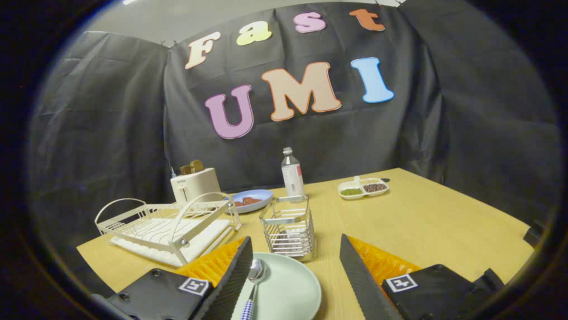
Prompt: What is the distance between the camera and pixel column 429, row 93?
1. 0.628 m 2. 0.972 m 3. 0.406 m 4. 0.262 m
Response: 1

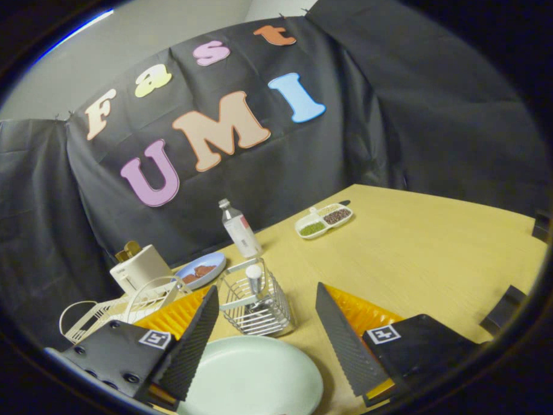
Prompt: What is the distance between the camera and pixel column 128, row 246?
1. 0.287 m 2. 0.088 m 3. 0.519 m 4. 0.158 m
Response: 3

